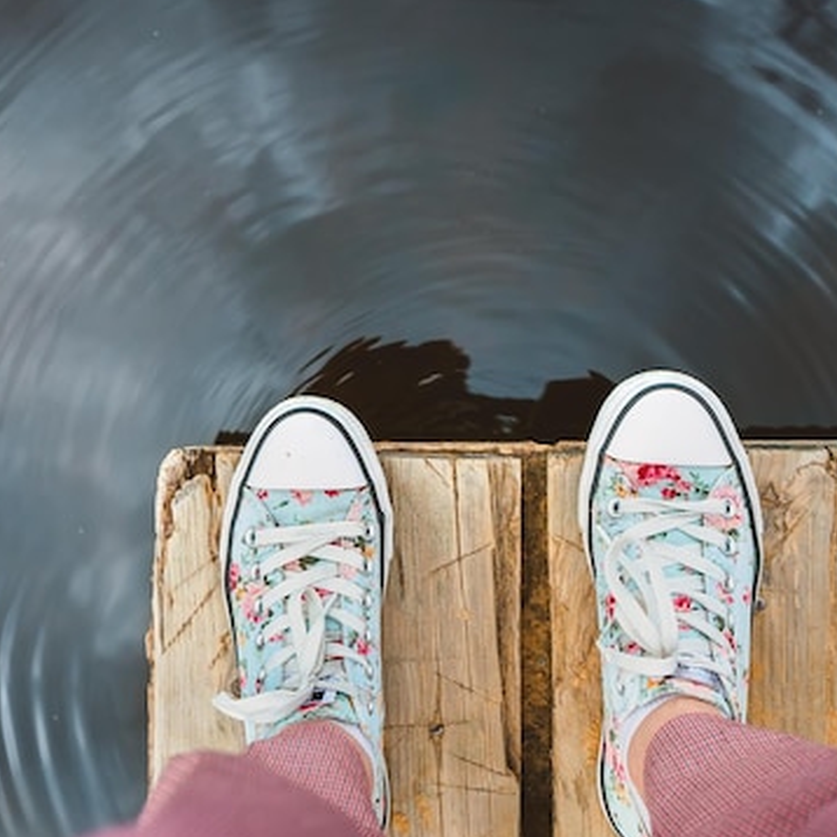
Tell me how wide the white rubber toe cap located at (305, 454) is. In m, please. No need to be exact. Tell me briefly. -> Something like 0.06 meters.
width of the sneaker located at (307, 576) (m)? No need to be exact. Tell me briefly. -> Looks like 0.09 meters.
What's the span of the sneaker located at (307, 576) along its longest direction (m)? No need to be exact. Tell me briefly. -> Probably 0.25 meters.
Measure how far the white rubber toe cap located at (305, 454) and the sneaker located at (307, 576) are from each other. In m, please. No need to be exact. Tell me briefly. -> Estimated: 0.07 meters.
